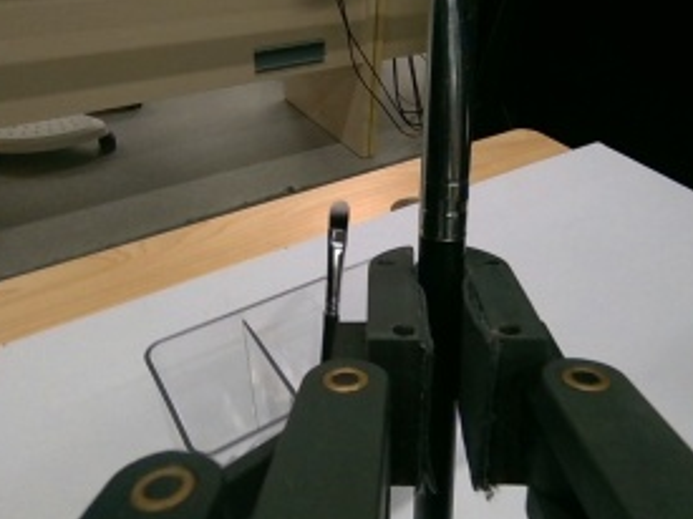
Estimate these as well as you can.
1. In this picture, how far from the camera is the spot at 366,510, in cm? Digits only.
4.9
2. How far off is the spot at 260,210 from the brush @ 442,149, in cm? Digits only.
44.2
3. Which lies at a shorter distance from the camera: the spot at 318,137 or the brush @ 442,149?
brush @ 442,149
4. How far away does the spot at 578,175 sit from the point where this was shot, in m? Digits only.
0.552
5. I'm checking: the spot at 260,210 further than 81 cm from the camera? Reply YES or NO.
NO
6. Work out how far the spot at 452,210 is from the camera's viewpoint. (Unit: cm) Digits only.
9.2
